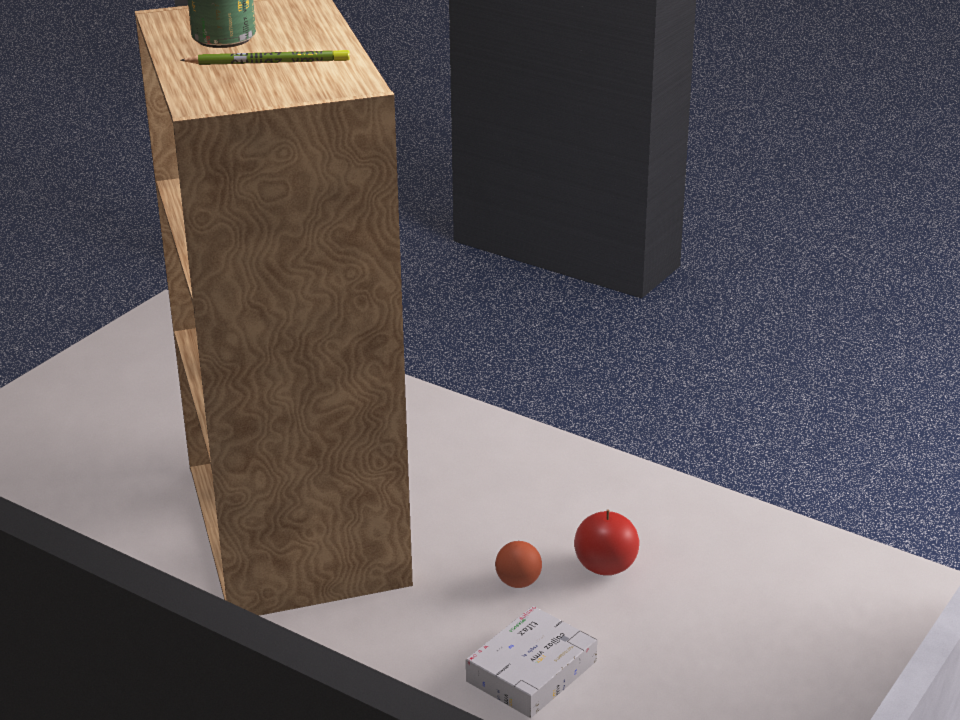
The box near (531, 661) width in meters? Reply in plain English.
Looks like 0.09 m.
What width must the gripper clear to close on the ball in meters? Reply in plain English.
Something like 0.04 m.
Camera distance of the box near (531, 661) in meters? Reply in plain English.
Estimated at 1.43 m.
